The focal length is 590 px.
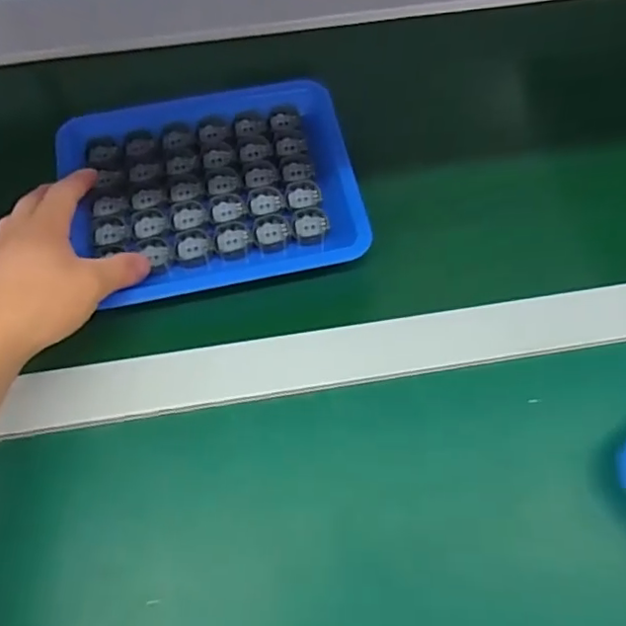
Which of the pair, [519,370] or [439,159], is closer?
[519,370]

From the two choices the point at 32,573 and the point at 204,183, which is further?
the point at 204,183

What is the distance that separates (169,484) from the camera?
374 mm

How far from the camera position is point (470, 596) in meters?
0.358

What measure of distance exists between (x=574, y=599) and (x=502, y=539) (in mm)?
48

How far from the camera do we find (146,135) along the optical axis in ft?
1.550

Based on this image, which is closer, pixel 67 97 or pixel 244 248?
pixel 244 248

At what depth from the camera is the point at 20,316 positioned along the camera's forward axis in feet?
1.084

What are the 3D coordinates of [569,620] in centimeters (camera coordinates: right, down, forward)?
(14.6, 17.5, 33.6)

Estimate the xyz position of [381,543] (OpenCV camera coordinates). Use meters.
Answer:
(0.044, 0.149, 0.381)

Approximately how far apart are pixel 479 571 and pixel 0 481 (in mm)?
298

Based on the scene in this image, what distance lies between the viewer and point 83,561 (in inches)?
13.81

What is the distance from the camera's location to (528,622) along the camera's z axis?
34.2 cm

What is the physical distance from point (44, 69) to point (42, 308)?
26.35 inches

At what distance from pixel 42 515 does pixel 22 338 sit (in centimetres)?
11.1

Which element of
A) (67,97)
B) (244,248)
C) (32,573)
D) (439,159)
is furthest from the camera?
(67,97)

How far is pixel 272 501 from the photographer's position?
388 mm

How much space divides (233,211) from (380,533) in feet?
0.827

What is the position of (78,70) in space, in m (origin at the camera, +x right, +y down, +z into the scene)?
(-0.346, -0.358, 0.871)

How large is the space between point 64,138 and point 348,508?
348mm

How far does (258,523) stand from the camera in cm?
38.3

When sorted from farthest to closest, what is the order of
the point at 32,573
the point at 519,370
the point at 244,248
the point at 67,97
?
the point at 67,97
the point at 244,248
the point at 519,370
the point at 32,573

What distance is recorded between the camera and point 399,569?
1.230ft
